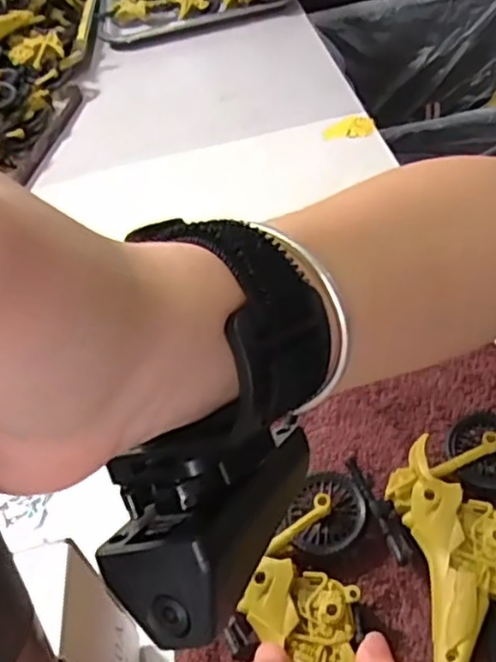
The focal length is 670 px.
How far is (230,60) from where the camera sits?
71.8 cm

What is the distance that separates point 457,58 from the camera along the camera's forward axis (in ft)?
3.450

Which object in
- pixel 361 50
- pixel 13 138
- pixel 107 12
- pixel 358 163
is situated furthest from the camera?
pixel 361 50

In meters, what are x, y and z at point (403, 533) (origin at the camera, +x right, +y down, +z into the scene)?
(0.066, 0.084, 0.280)

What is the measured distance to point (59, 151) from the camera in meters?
0.641

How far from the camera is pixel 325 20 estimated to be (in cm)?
101.8

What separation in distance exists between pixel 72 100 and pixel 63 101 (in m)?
0.011

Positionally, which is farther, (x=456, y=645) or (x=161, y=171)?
(x=161, y=171)

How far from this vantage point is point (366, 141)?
0.556 metres

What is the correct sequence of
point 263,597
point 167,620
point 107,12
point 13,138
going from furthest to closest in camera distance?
point 107,12 > point 13,138 > point 263,597 > point 167,620

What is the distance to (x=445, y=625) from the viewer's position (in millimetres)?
249

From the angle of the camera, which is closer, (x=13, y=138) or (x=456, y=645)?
(x=456, y=645)

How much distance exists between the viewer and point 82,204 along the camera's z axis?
0.617 m

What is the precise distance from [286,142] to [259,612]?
41.6 cm

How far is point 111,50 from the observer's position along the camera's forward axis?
2.598ft

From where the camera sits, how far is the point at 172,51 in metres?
0.763

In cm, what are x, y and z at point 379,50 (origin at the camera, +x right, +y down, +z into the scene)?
(21.9, -46.4, 106.0)

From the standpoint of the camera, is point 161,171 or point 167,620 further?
point 161,171

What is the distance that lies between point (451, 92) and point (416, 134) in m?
0.453

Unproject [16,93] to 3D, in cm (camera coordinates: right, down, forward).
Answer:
(-21.8, -22.6, 63.7)

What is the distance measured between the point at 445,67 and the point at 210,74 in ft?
1.789

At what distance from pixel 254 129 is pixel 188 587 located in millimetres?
527
